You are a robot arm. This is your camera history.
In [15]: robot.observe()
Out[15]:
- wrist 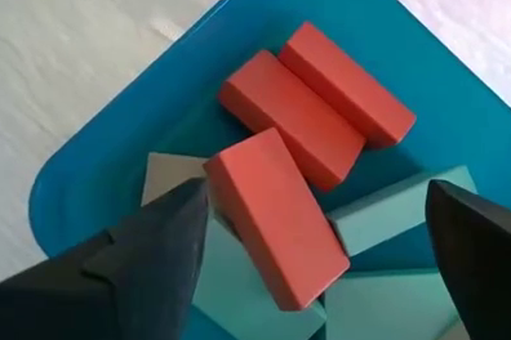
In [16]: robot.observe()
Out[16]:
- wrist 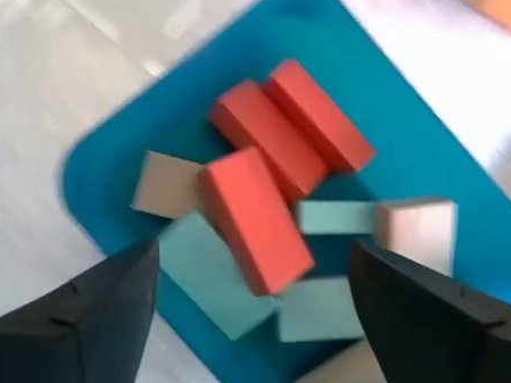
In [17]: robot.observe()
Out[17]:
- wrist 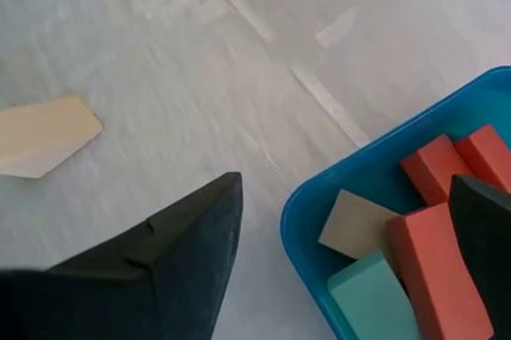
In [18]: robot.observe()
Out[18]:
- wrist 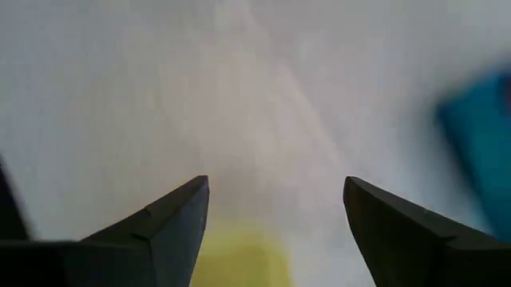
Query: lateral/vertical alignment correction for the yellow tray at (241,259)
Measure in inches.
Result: left: 0.9; down: 4.5
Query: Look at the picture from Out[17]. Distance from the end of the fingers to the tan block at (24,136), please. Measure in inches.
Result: 6.8
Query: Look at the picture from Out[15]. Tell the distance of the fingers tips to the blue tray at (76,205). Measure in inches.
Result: 3.3
